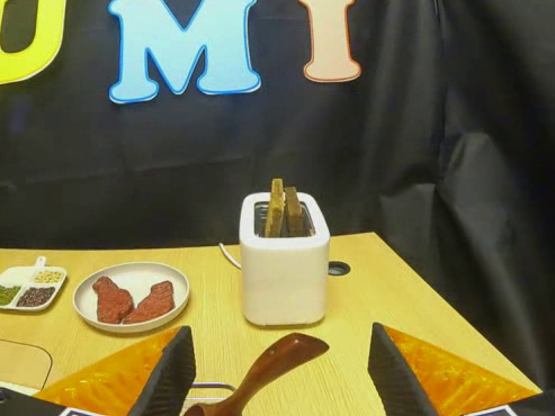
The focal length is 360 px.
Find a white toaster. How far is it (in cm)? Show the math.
Location: (283, 272)
Edge pixels: (242, 259), (328, 259)
Apparent size = 328 − 242 = 86 px
Physical size ≈ 11.1 cm
Distance = focal length × physical size / apparent size = 360 × 11.1 / 86 = 46.5 cm
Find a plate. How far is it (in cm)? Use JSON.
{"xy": [131, 297], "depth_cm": 53.4}
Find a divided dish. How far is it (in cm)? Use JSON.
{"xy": [23, 291], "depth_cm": 51.6}
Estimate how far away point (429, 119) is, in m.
0.930
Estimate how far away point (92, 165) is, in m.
0.794
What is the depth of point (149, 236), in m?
0.877
